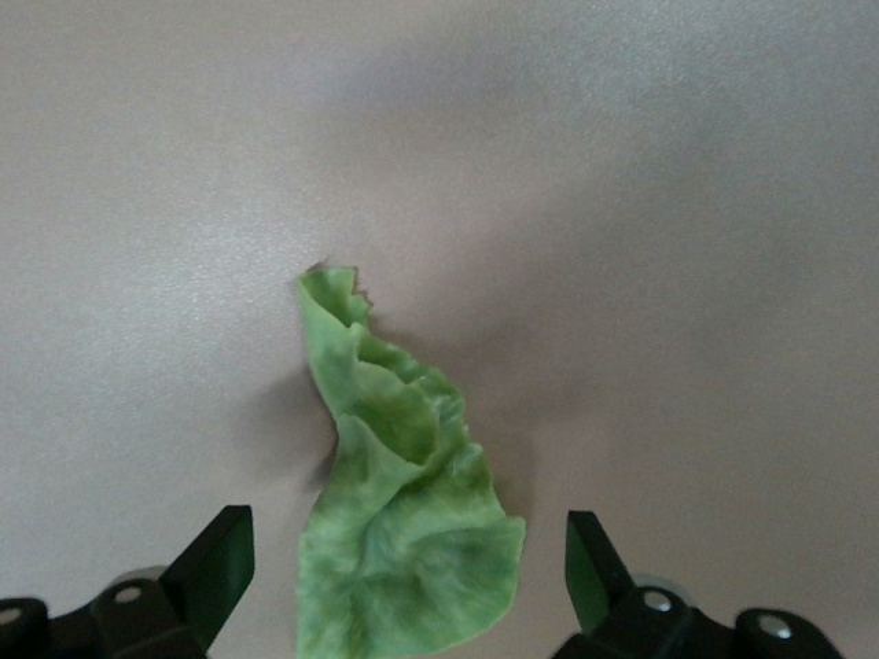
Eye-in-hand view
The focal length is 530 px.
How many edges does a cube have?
12 edges
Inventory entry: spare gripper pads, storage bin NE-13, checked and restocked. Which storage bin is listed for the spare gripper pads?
NE-13
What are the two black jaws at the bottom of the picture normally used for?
Gripping and picking things up
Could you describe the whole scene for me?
A crumpled green leaf, which looks like lettuce, lies on a plain, pale, slightly shiny surface. Two black gripper jaws reach in from the bottom corners, one on each side of the leaf. Soft shadows fall across the surface around it.
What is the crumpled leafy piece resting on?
A plain, pale surface
